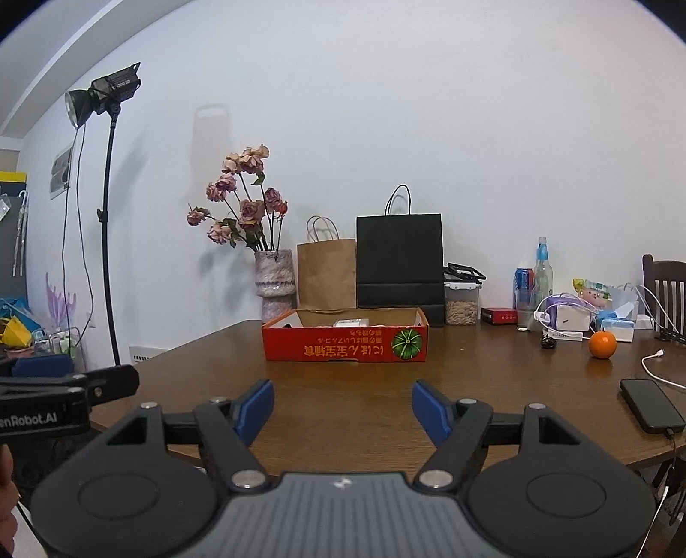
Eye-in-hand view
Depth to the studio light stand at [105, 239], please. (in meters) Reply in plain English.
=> 0.888 meters.
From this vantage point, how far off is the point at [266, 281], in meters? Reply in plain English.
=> It's about 0.993 meters away.
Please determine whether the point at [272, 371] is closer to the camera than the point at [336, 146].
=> yes
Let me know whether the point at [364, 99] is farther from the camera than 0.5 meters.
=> yes
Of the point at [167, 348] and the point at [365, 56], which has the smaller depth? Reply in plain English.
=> Looks like the point at [365, 56].
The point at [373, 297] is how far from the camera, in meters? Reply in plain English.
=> I'd estimate 0.937 meters.
